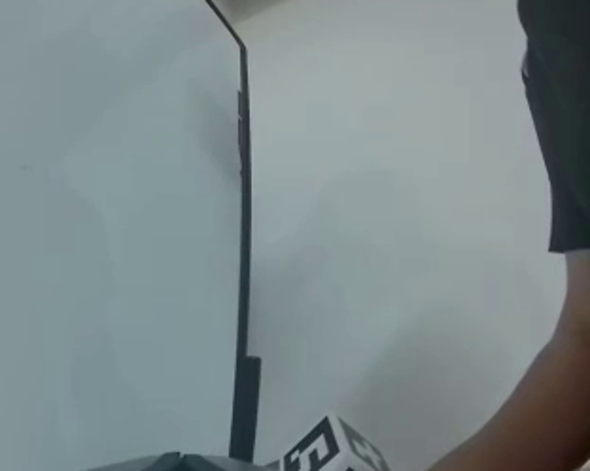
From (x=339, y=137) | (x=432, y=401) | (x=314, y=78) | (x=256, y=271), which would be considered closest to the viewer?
(x=432, y=401)

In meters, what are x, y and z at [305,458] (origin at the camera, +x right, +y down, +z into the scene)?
(0.019, 0.153, 0.169)

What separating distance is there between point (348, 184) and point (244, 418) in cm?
63.6

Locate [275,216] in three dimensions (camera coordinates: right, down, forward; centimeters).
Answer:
(-5.2, -5.1, 79.9)

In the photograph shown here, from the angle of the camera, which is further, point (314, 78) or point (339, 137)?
point (314, 78)

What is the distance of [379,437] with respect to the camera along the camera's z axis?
0.522 meters

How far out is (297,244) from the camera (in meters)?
0.748

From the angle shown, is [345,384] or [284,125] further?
[284,125]

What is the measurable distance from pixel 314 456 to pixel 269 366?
0.496 metres

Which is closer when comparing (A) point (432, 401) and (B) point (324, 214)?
(A) point (432, 401)

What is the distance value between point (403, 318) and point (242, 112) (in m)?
0.506

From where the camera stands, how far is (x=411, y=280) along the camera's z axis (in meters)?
0.656

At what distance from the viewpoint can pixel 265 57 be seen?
1.112m

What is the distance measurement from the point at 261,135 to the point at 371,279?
55.7 cm

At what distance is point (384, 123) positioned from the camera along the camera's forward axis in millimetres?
846

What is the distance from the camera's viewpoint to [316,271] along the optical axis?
0.709 m

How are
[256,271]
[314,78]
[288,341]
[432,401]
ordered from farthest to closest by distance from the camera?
[314,78], [256,271], [288,341], [432,401]

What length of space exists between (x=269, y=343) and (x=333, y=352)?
151 mm

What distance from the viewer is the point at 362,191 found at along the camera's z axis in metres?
0.773

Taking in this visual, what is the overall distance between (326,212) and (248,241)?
1.400ft

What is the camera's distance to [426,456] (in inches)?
19.22

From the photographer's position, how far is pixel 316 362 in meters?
0.616

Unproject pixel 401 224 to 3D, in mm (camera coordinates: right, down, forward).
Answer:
(249, -31, 715)
